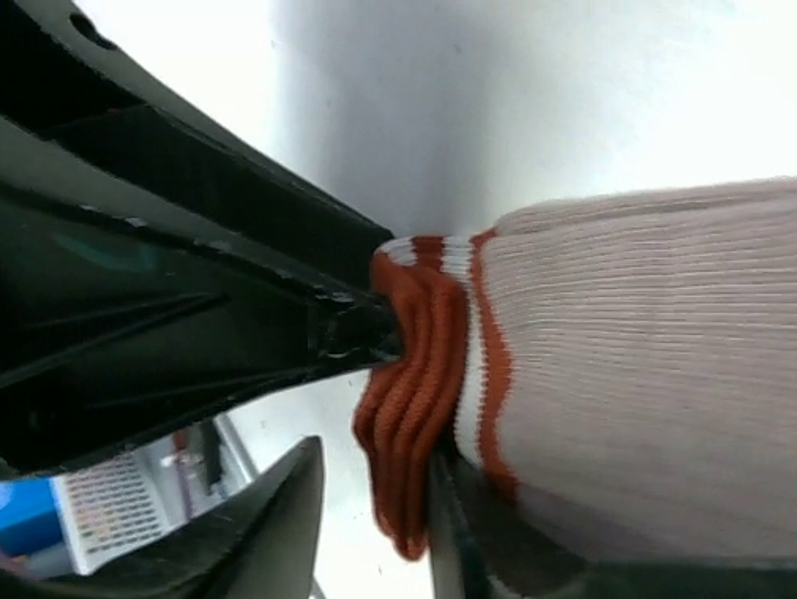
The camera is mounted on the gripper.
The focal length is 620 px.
### gripper to the sock at (669,378): go left or go right?
right

